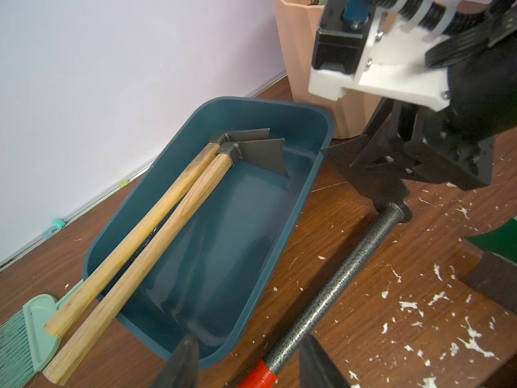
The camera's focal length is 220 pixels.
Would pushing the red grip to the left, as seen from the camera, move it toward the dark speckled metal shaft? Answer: no
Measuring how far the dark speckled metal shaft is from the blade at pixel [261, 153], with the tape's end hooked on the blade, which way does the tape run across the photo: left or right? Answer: right
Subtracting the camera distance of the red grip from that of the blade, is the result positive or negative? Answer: positive
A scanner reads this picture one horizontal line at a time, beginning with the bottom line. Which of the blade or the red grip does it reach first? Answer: the red grip
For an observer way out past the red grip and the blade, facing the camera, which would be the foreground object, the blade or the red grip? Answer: the blade
